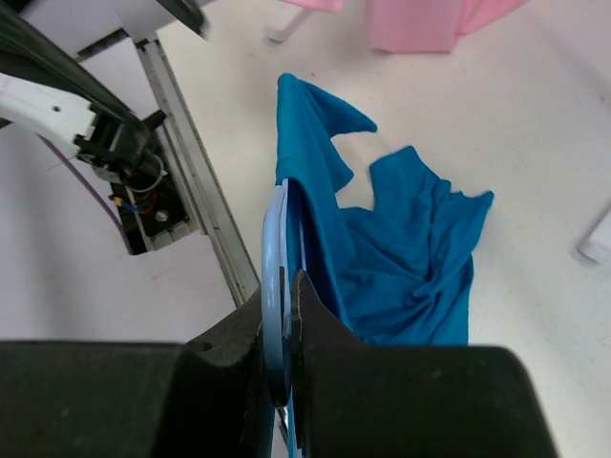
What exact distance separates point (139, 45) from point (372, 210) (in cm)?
55.3

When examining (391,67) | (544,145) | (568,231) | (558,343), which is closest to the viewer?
(558,343)

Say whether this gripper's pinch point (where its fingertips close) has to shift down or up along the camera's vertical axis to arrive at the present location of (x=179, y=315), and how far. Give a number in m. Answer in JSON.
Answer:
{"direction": "down", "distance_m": 0.095}

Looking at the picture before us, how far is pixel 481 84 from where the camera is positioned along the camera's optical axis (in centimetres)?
54.2

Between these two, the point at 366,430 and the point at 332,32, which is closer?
the point at 366,430

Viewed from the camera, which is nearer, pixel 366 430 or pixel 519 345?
pixel 366 430

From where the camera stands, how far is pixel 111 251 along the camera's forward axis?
56.6 centimetres

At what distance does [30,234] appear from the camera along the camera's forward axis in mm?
601

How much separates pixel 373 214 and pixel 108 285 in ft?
1.31

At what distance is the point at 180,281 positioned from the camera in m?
0.53

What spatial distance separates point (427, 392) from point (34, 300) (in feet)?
2.25

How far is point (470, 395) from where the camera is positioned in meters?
0.03

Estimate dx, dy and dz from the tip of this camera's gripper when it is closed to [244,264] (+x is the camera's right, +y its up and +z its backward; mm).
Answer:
(-80, -26, -379)

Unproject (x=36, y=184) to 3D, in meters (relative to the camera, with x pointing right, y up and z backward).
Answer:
(-0.457, 0.085, -0.628)

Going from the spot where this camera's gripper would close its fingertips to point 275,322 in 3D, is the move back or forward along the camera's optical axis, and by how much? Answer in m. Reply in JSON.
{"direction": "back", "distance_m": 0.061}

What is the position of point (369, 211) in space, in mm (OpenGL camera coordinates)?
(85, 31, -499)

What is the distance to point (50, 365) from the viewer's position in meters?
0.03

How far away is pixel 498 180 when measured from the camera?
497 millimetres

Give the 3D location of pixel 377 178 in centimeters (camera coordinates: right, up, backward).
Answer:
(9.9, 7.7, -51.5)

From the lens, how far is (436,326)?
1.424 ft

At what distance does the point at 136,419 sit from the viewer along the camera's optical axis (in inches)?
1.20

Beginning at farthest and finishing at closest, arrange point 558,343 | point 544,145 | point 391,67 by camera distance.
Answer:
point 391,67 → point 544,145 → point 558,343

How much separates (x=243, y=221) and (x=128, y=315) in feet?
0.70

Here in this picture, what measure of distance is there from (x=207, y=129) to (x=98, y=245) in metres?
0.25

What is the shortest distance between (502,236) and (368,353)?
19.87 inches

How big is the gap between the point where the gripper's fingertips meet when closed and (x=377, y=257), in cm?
33.0
